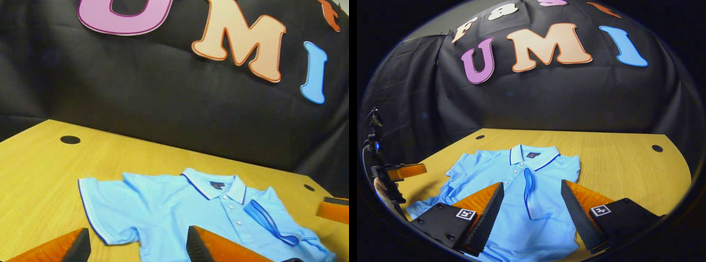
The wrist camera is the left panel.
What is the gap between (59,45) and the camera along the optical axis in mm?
479

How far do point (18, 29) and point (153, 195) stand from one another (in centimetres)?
71.2

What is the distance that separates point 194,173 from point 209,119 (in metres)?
0.23

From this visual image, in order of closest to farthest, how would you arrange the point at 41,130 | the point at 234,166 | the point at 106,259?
1. the point at 106,259
2. the point at 41,130
3. the point at 234,166

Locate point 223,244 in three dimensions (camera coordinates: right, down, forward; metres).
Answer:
(0.037, 0.085, 0.110)

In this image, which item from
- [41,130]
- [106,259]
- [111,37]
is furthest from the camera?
[111,37]

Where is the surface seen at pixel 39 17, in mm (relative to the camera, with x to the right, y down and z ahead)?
(-408, -447, 424)

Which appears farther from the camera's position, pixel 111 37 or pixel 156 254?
pixel 111 37

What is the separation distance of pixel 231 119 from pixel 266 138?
165 mm

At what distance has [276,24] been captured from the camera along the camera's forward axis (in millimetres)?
542

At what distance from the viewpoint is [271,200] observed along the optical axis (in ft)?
1.23

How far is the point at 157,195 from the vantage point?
1.085 feet

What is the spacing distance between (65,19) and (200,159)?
65.3cm

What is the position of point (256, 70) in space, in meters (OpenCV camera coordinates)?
(0.274, -0.225, 0.581)

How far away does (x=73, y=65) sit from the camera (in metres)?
0.51

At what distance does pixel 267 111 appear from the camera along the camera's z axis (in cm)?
62.5

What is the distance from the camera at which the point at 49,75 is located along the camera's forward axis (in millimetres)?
502

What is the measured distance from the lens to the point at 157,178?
0.40m

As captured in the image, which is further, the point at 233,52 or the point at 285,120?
the point at 285,120

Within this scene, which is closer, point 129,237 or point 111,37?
point 129,237

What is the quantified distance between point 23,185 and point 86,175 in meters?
0.12

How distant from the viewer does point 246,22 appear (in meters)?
0.53

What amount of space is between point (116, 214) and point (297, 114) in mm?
709
